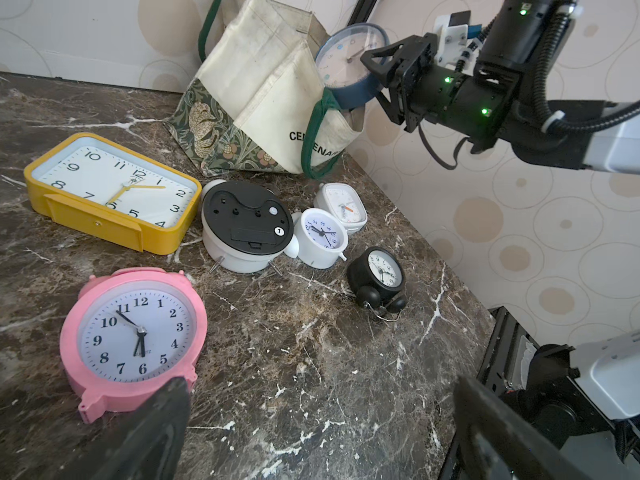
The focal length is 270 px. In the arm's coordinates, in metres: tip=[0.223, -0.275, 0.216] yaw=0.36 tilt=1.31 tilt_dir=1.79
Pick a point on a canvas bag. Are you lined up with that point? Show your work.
Canvas bag: at (273, 83)
Spot straight below the gripper: (207, 474)
Error right in the picture: about -0.054 m, ignoring height (the point only appears right of the landing spot because of the viewpoint)
Error up in the picture: about 0.384 m
Picture right, in the arm's axes = (cos(yaw), sin(yaw)) = (cos(0.36), sin(0.36)) = (0.936, 0.352)
Picture up, in the arm's axes = (-sin(yaw), cos(yaw)) = (-0.352, 0.936)
Move = error right * picture right + error up * picture up = -0.054 * (0.936, 0.352) + 0.384 * (-0.352, 0.936) = (-0.186, 0.340) m
New position = tip + move = (0.223, -0.275) + (-0.186, 0.340) = (0.037, 0.065) m
Length of the move = sqrt((-0.186)^2 + 0.340^2) = 0.388 m
Lined up (within 0.02 m)? 0.388 >= 0.02, so no
